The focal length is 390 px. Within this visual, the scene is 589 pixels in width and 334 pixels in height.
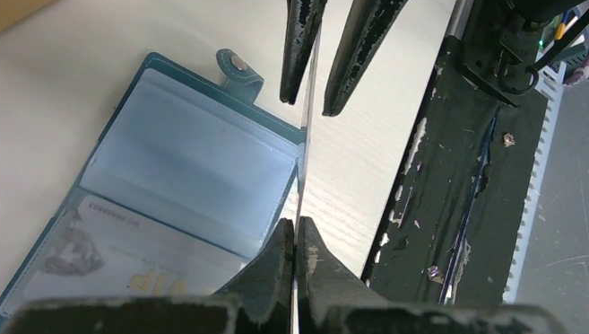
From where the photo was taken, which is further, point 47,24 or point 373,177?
point 373,177

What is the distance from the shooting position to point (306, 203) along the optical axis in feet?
0.78

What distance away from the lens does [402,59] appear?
28.3 cm

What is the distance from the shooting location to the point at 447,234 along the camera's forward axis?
10.72 inches

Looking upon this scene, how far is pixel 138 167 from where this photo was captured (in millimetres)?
197

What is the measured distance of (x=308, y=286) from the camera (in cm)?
8.0

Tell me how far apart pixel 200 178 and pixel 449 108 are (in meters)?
0.20

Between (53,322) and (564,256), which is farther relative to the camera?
(564,256)

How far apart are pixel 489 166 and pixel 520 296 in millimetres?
102

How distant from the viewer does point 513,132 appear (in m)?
0.31

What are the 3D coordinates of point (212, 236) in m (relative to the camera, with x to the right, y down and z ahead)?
(-0.043, 0.037, 0.207)

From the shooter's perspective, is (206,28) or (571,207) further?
(571,207)

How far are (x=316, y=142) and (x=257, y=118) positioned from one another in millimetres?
43

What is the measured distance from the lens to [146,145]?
0.656ft

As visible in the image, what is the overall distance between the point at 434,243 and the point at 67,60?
249 millimetres

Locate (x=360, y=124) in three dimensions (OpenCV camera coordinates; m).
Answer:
(0.045, -0.028, 0.261)

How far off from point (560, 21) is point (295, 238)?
0.38 metres

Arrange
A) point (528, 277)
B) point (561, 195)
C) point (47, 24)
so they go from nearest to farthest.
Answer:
point (47, 24)
point (528, 277)
point (561, 195)

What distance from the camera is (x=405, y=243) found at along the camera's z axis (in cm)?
25.9

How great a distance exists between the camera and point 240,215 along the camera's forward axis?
212mm

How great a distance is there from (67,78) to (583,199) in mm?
401

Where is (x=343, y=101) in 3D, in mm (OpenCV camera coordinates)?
(15, -20, 118)

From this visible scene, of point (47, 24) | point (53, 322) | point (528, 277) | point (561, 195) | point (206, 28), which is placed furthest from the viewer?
point (561, 195)
